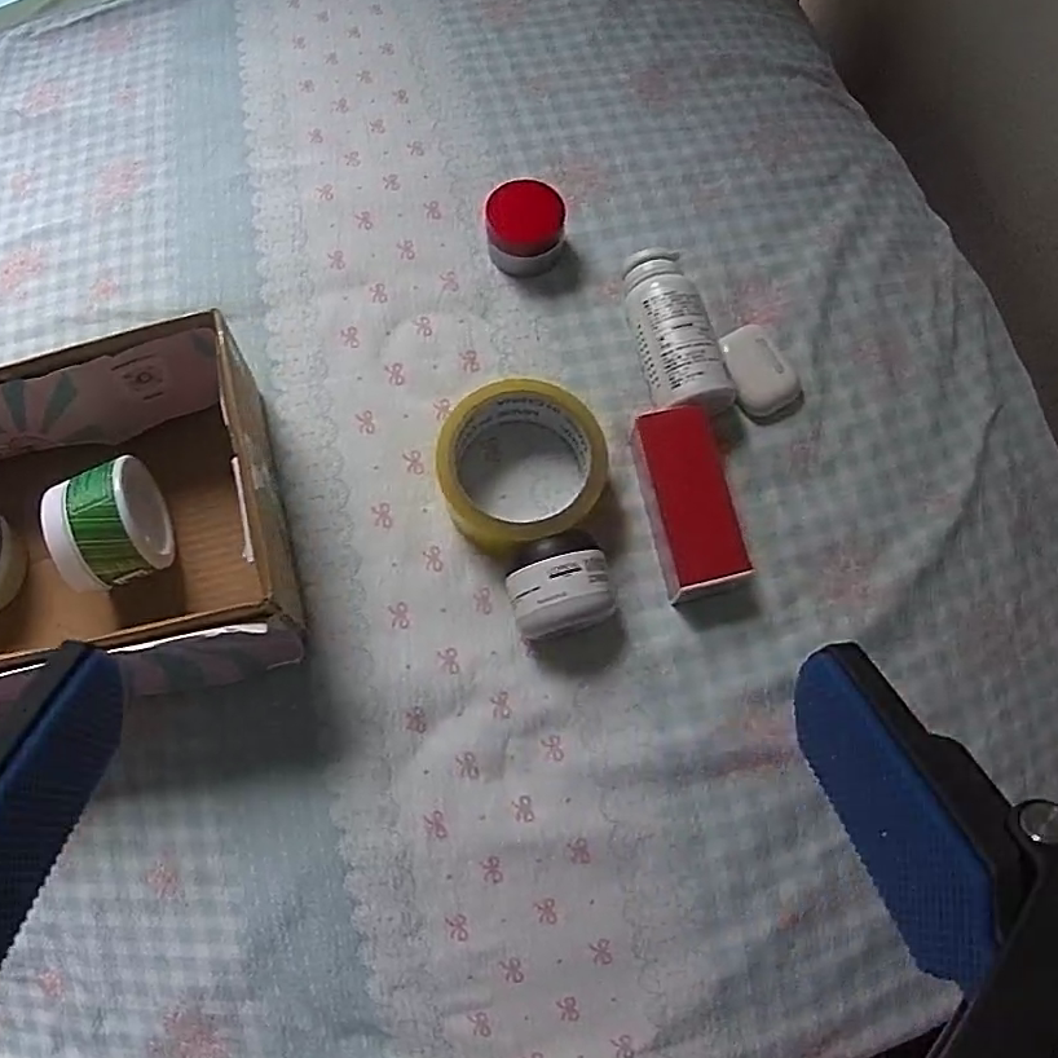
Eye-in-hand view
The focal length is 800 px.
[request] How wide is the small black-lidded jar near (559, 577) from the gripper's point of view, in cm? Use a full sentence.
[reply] The span of the small black-lidded jar near (559, 577) from edge to edge is 5.4 cm.
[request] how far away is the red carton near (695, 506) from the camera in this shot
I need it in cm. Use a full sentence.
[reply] Measured from the camera, the red carton near (695, 506) is 42.5 cm away.
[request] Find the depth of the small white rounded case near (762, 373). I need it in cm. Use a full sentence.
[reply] From the lens, the small white rounded case near (762, 373) is about 47.2 cm away.
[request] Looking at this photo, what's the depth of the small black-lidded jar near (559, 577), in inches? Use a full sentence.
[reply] From the viewpoint of this photo, the small black-lidded jar near (559, 577) is 15.9 in away.
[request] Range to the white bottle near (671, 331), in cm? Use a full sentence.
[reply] The camera is separated from the white bottle near (671, 331) by 45.8 cm.
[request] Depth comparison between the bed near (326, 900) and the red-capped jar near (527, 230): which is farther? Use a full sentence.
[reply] Given the bed near (326, 900) and the red-capped jar near (527, 230), the farther one from the lens is the red-capped jar.
